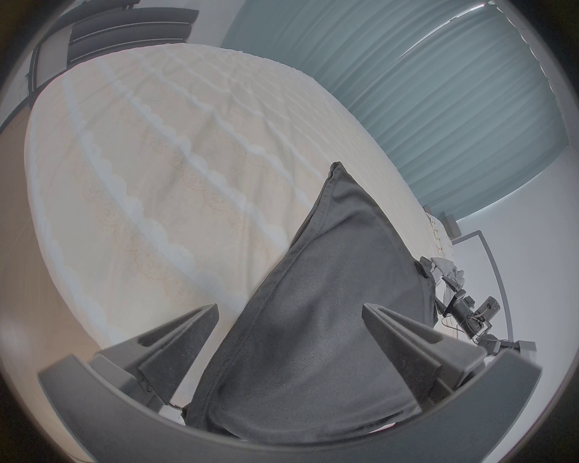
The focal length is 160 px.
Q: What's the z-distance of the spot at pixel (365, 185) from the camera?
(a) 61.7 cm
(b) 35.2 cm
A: b
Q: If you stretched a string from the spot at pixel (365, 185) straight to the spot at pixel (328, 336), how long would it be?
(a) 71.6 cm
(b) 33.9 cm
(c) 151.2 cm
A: b
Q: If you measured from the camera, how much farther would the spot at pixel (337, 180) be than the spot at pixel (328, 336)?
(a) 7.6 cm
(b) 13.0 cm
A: b
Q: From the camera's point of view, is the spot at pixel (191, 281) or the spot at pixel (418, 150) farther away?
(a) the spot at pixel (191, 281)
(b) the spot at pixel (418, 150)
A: b
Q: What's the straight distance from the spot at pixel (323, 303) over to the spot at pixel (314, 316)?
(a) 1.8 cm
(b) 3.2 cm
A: a
